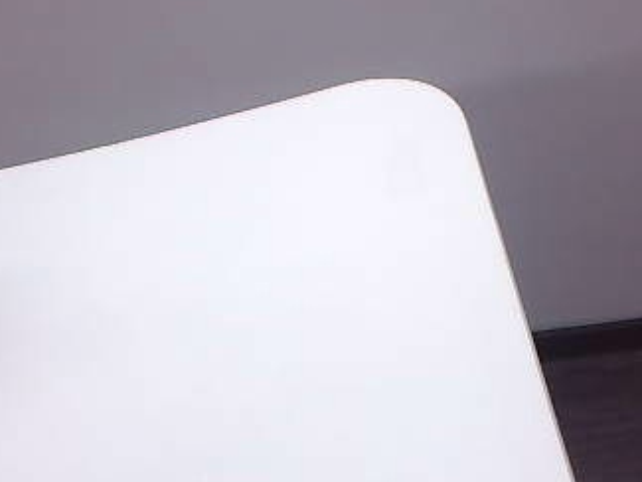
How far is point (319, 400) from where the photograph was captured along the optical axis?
342 millimetres

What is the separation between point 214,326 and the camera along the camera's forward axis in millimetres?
377

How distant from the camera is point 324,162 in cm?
44.0

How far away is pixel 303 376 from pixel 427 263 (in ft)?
0.240

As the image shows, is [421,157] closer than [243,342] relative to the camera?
No

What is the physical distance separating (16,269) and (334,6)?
0.467 m

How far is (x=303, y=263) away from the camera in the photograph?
39.4 cm

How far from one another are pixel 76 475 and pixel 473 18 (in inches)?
23.94

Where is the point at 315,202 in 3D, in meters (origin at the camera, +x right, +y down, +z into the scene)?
(-0.003, -0.018, 0.421)

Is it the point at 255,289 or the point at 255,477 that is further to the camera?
the point at 255,289

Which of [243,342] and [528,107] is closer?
[243,342]

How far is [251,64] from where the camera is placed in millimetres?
844

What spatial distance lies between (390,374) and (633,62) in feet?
2.066

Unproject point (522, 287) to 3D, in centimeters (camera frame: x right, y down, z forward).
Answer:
(24.7, 5.7, 110.2)

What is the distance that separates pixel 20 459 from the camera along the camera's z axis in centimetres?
34.7

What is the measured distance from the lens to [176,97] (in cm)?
86.7

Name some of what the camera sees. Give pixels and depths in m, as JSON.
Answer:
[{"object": "table", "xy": [196, 289], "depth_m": 0.395}]

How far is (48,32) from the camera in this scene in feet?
2.667
